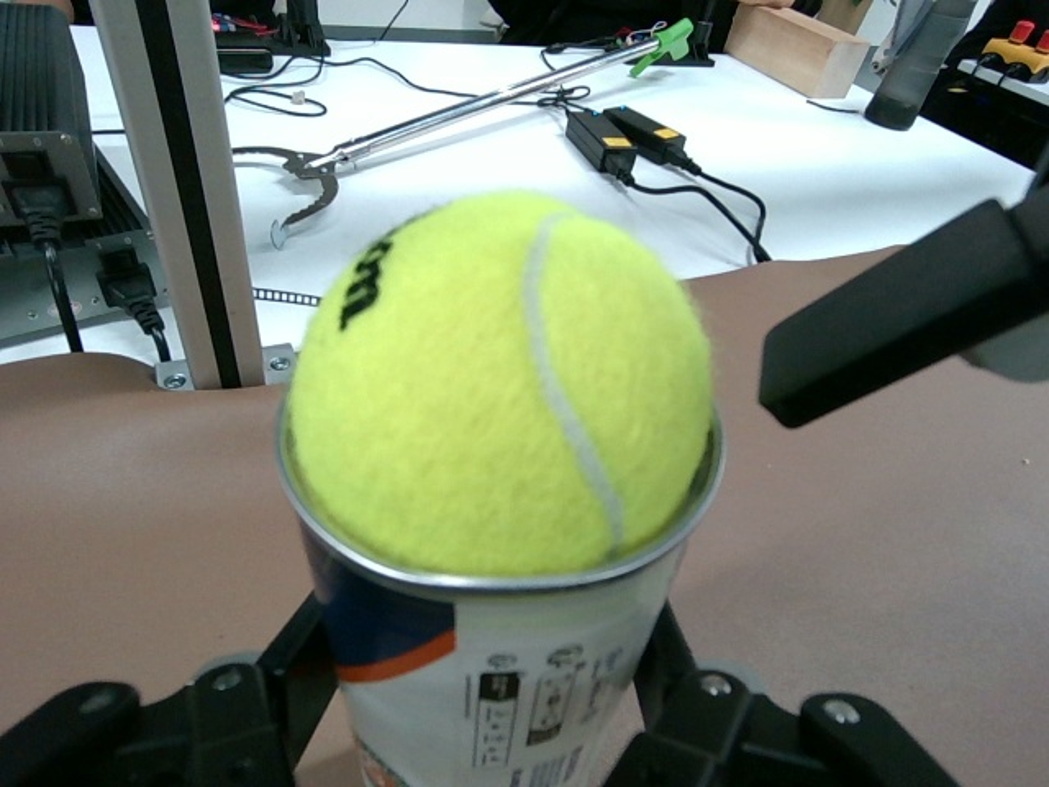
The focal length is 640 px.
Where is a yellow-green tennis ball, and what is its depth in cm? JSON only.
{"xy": [500, 410], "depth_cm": 8.5}
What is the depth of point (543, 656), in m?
0.10
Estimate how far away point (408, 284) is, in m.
0.09
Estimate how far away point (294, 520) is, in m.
0.32
